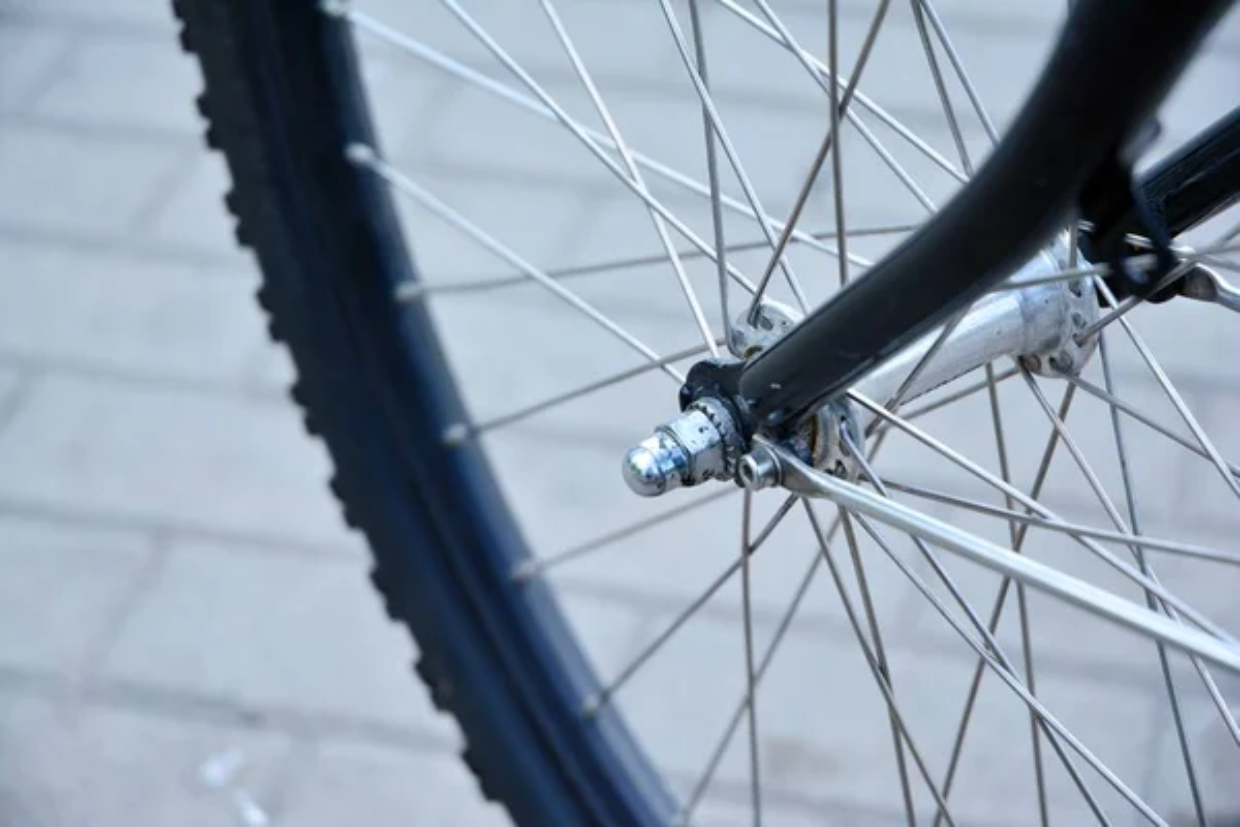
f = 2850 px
the spoke near (612, 265) depth value: 56.2 cm
the spoke near (612, 265)_width: 0.2 cm
